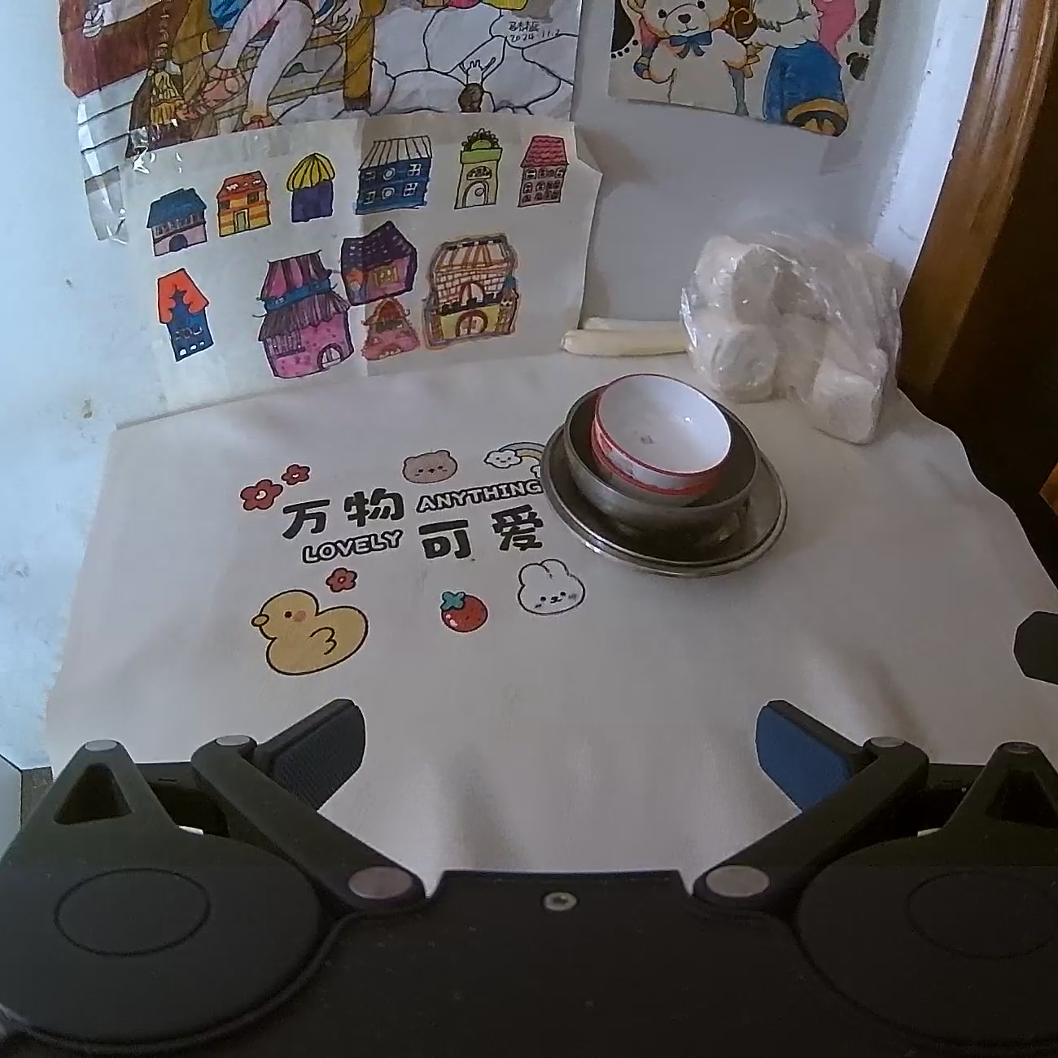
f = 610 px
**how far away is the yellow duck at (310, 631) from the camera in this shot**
Around 34.8 centimeters.

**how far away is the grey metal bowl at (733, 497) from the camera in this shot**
Around 35.9 centimeters.

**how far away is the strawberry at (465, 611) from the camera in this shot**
Around 36.9 centimeters.

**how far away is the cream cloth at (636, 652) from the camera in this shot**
Around 35.9 centimeters.

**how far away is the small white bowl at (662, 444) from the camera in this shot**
Around 41.0 centimeters.

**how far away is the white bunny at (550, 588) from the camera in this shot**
Around 38.5 centimeters.

